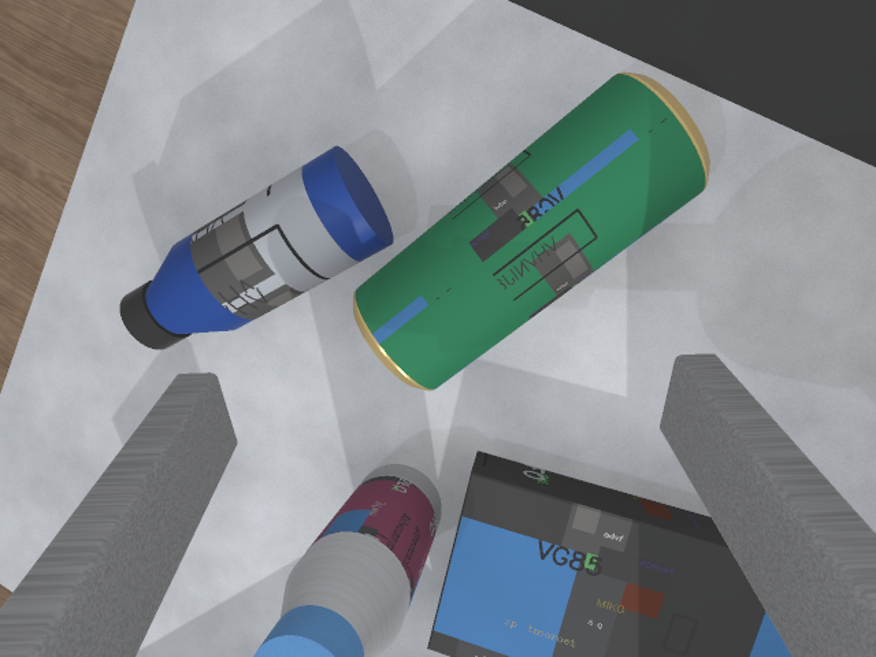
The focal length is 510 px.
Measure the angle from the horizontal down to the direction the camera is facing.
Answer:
78 deg.
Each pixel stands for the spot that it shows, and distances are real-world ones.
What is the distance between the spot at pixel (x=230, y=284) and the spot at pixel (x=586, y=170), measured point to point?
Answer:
14.2 cm.
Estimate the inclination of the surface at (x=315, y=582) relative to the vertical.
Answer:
21 deg.
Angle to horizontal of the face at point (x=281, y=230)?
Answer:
4 deg.
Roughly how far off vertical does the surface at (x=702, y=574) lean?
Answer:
90 deg.
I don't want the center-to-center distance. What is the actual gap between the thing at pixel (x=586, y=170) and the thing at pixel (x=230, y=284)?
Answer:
0.7 cm.
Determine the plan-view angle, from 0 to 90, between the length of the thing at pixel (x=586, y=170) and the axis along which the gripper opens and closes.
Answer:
36 deg.
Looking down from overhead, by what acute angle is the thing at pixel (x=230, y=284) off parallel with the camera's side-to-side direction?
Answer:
27 deg.
